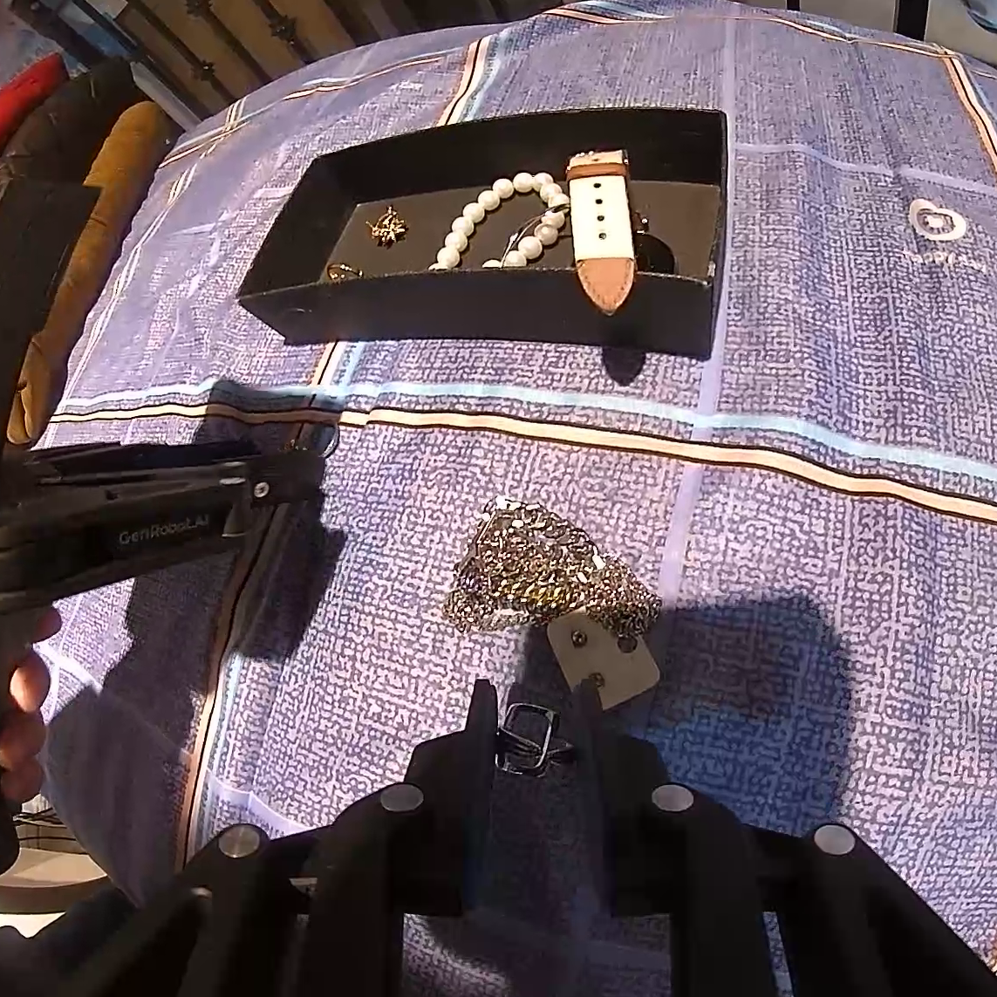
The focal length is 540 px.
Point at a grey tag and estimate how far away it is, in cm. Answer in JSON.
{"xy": [608, 665], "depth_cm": 15.0}
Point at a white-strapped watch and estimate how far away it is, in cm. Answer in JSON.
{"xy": [604, 228], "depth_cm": 12.9}
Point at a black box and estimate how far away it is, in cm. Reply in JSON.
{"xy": [445, 308], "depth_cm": 18.0}
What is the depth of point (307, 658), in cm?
17.9
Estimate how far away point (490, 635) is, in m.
0.163
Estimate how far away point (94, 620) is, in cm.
22.3
